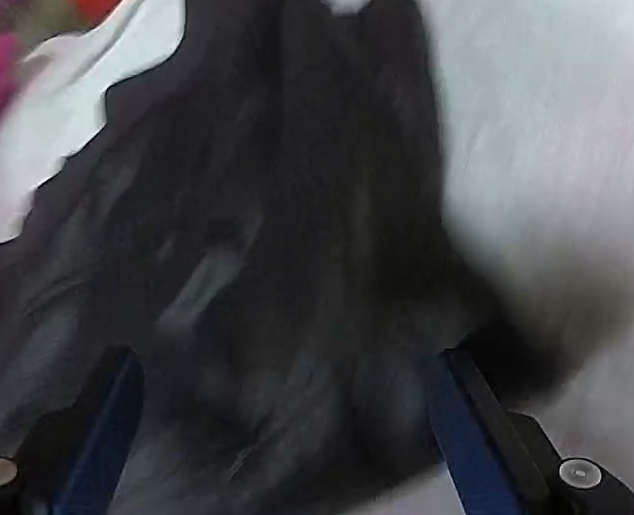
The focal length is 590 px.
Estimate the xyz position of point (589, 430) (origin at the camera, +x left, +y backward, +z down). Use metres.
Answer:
(-0.074, -0.144, 0.048)

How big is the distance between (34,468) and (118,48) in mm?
621

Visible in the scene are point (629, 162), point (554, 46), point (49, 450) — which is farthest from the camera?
point (554, 46)

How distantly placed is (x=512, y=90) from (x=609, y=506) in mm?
167

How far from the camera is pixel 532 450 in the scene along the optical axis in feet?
0.279

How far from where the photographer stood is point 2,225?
660mm

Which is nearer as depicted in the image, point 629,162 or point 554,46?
point 629,162

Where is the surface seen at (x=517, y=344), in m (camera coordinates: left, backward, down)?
(-0.060, -0.169, 0.027)

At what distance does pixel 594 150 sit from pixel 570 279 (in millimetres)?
43

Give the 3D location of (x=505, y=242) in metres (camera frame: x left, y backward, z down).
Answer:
(-0.061, -0.185, -0.004)

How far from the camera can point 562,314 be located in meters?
0.163

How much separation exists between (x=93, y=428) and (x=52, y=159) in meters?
0.600

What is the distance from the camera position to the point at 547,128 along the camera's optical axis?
18.7 cm

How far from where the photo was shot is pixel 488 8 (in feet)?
0.737

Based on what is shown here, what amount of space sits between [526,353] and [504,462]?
89mm

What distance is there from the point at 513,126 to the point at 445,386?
0.121 m

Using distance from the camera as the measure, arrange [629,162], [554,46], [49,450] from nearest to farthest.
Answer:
[49,450]
[629,162]
[554,46]

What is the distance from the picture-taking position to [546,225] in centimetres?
17.6

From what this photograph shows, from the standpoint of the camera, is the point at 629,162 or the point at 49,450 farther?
the point at 629,162

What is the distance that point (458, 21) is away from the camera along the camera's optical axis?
0.772 feet

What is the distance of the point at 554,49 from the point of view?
194mm

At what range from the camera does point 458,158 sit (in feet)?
0.691
